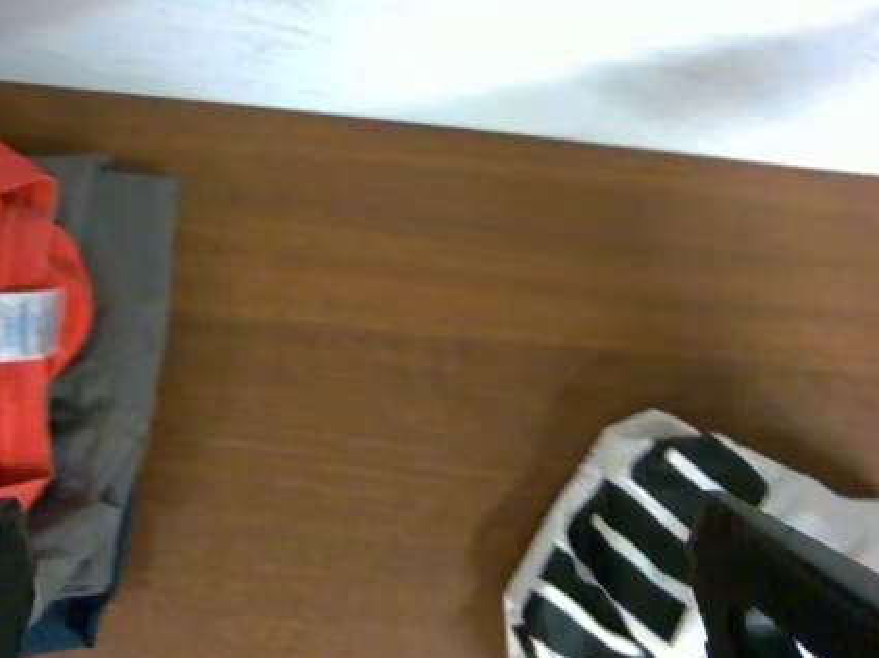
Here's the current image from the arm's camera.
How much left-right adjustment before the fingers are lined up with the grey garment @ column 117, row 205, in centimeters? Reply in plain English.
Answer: Seen from the wrist camera, the grey garment @ column 117, row 205 is offset from the fingertips by 15 cm to the left.
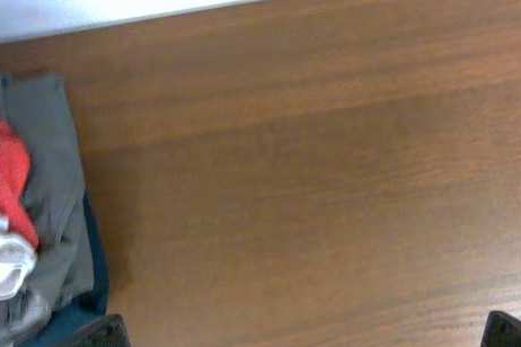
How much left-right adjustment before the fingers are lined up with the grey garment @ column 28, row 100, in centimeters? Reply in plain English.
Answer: Seen from the wrist camera, the grey garment @ column 28, row 100 is offset from the fingertips by 29 cm to the left.
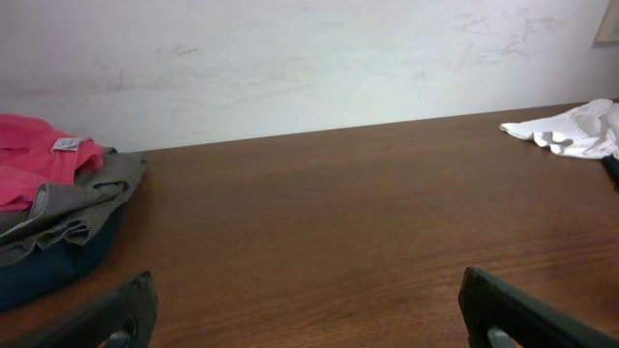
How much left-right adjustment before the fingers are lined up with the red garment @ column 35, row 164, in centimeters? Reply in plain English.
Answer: Seen from the wrist camera, the red garment @ column 35, row 164 is offset from the fingertips by 29 cm to the left.
